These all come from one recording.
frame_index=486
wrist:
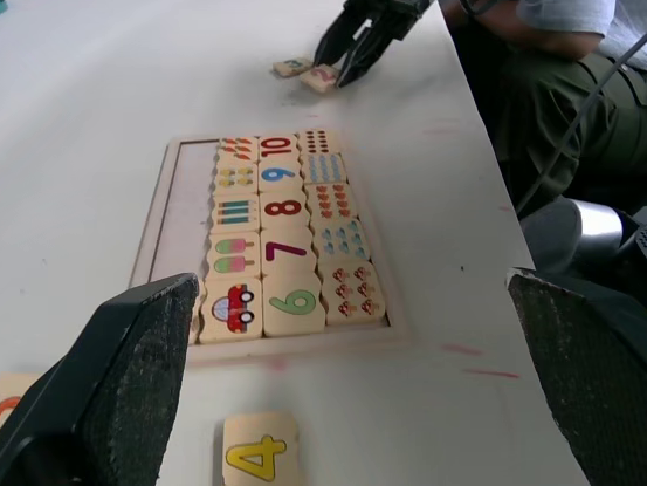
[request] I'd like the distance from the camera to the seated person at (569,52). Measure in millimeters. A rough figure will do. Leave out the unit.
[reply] 830
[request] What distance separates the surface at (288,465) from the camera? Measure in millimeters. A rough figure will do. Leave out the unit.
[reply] 158
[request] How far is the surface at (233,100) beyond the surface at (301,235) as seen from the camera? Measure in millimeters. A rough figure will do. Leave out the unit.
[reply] 142
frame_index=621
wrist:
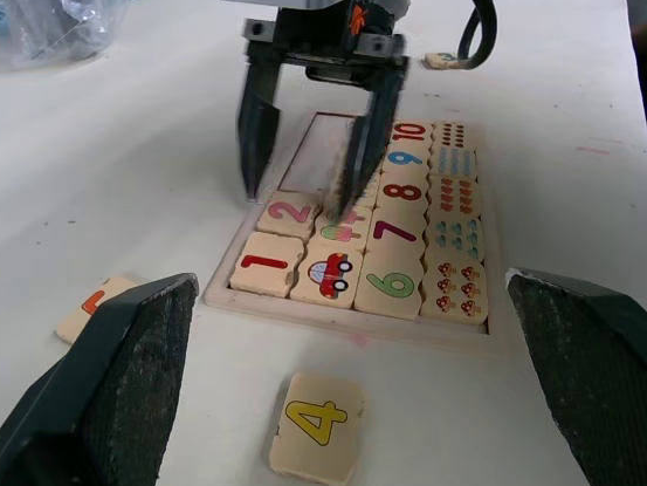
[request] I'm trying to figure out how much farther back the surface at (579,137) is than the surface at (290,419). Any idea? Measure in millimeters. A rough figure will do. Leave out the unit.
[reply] 165
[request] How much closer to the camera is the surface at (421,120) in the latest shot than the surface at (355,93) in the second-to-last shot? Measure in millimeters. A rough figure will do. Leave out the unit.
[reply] 60
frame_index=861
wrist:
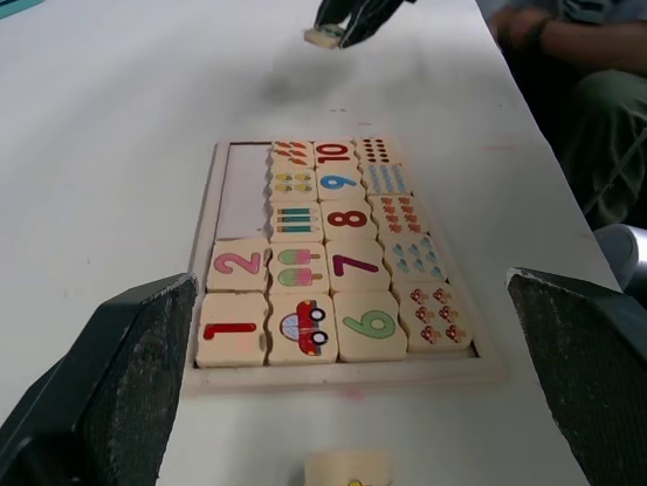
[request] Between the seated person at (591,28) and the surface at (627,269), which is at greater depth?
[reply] seated person at (591,28)
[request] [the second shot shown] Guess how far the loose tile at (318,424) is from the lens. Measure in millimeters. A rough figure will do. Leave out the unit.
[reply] 155
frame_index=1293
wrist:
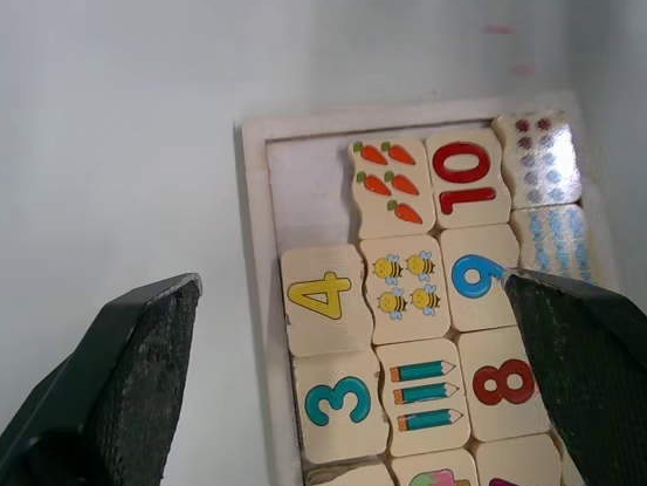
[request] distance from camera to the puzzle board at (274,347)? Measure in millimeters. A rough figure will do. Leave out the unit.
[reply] 155
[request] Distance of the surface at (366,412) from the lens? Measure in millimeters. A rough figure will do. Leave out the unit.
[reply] 151
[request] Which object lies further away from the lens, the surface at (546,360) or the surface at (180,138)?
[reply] surface at (180,138)
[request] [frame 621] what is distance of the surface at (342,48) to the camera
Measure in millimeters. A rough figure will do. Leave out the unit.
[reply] 195
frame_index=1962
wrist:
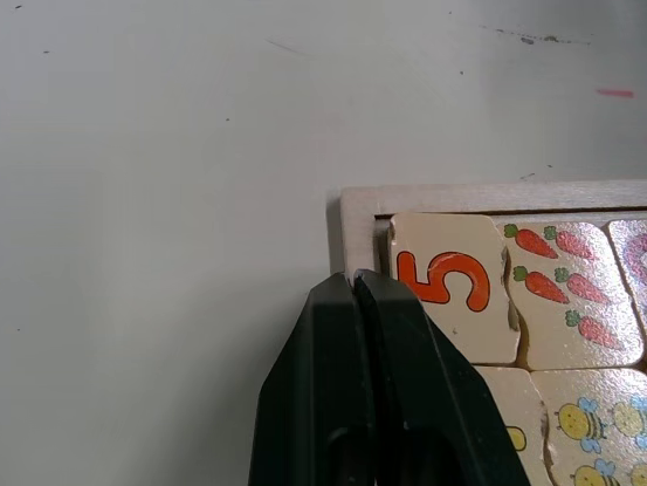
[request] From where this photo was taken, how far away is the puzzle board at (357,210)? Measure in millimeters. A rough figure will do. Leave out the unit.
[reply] 118
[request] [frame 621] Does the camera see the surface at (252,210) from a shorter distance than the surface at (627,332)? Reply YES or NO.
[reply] NO
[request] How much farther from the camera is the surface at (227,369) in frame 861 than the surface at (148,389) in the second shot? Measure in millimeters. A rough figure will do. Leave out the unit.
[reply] 102
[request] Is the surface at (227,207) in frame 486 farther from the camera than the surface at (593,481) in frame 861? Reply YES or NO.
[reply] YES
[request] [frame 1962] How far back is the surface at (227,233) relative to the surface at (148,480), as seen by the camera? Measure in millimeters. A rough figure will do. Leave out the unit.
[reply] 24
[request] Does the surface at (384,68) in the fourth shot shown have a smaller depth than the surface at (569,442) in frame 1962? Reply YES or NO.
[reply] NO
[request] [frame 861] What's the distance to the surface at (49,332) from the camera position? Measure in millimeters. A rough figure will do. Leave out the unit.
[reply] 186
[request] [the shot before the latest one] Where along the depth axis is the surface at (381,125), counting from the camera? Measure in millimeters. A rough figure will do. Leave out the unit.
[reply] 170
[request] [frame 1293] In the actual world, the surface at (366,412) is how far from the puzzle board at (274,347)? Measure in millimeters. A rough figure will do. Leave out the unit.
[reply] 37
